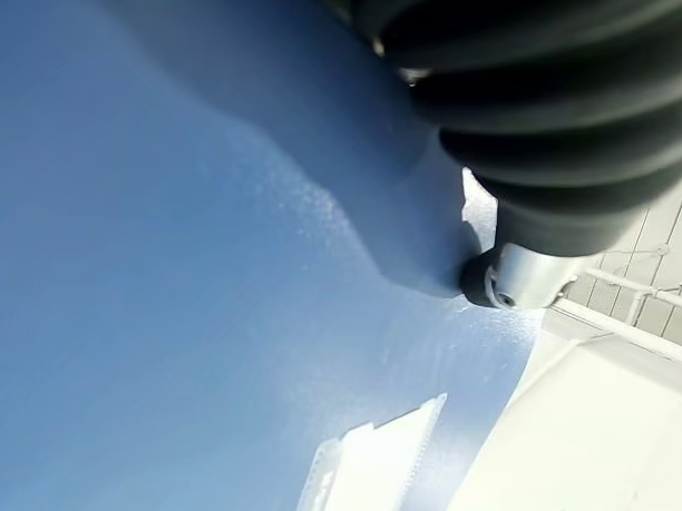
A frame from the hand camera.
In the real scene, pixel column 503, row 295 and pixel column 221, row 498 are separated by 3.8 in, point to point.
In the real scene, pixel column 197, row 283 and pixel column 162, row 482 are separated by 1.9 in, point to point.
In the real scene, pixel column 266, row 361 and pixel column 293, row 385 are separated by 0.6 in, point to point.
